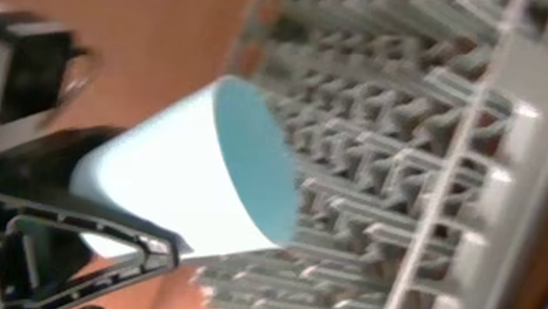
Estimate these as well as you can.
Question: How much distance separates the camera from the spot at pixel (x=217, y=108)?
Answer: 8.9 in

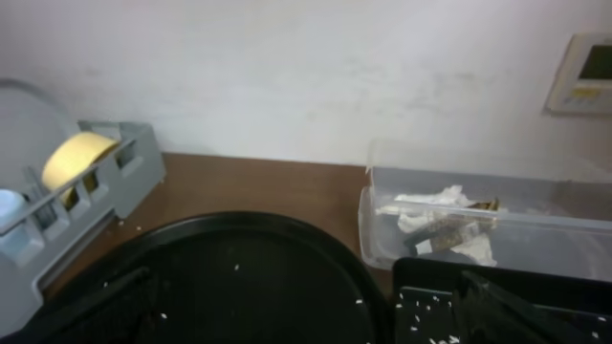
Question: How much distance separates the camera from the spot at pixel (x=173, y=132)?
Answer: 26.8 in

